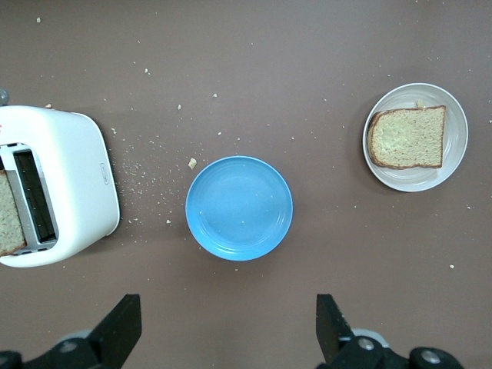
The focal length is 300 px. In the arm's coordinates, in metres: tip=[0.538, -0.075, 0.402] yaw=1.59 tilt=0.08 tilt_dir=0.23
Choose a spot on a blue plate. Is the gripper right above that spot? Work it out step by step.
Blue plate: pixel (238, 207)
Spot straight below the gripper: (239, 186)
Offset right in the picture ≈ -0.003 m
Offset up in the picture ≈ -0.042 m
Picture right, in the arm's axes = (cos(yaw), sin(yaw)) = (cos(1.59), sin(1.59)) = (-0.019, 1.000)
Picture up, in the arm's axes = (-sin(yaw), cos(yaw)) = (-1.000, -0.019)
Move = offset right × picture right + offset up × picture up = -0.003 × (-0.019, 1.000) + (-0.042) × (-1.000, -0.019) = (0.042, -0.002) m
Goal = tip + move = (0.538, -0.075) + (0.042, -0.002) = (0.580, -0.077) m
Distance to move = √(0.042² + (-0.002)²) = 0.042 m
Lined up (within 0.02 m)? 0.042 ≥ 0.02, so no
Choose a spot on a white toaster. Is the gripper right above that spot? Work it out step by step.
White toaster: pixel (77, 176)
Spot straight below the gripper: (239, 186)
Offset right in the picture ≈ -0.232 m
Offset up in the picture ≈ 0.040 m
Picture right, in the arm's axes = (cos(yaw), sin(yaw)) = (cos(1.59), sin(1.59)) = (-0.019, 1.000)
Picture up, in the arm's axes = (-sin(yaw), cos(yaw)) = (-1.000, -0.019)
Move = offset right × picture right + offset up × picture up = -0.232 × (-0.019, 1.000) + 0.040 × (-1.000, -0.019) = (-0.036, -0.233) m
Goal = tip + move = (0.538, -0.075) + (-0.036, -0.233) = (0.502, -0.308) m
Distance to move = √((-0.036)² + (-0.233)²) = 0.236 m
Lined up (within 0.02 m)? 0.236 ≥ 0.02, so no
